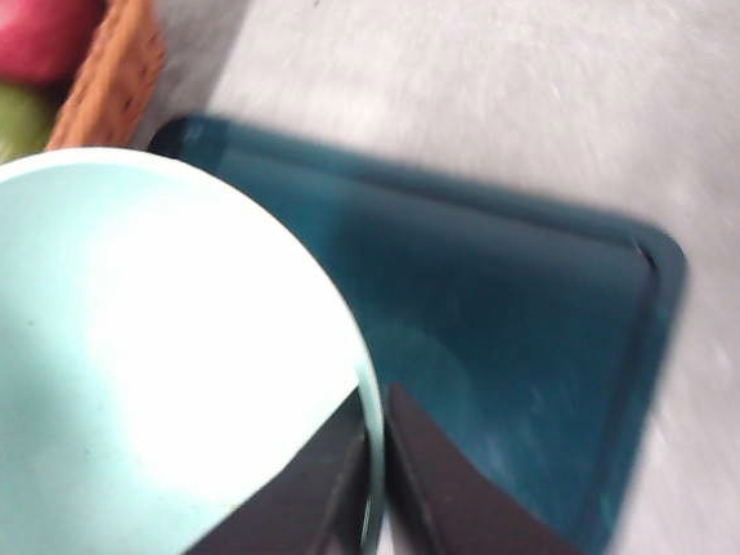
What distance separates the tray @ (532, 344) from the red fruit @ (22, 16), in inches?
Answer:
10.6 inches
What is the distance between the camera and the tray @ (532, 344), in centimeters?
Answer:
25.6 centimeters
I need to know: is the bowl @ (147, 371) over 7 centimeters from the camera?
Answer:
yep
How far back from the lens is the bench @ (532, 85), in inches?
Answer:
11.1 inches
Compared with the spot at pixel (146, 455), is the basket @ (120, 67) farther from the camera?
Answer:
yep
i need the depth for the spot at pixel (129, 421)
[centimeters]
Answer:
17.0 centimeters
